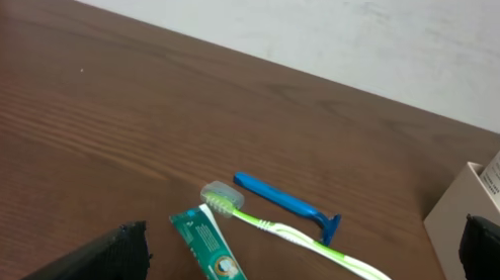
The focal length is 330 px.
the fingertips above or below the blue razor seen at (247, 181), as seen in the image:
below
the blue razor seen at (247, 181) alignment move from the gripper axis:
2.0 in to the left, 5.0 in down
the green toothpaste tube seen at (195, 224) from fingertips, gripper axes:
3.3 in to the left, 4.9 in down, 5.3 in forward
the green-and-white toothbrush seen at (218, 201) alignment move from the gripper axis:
2.8 in to the left, 4.9 in down
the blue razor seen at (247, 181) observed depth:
12.9 in
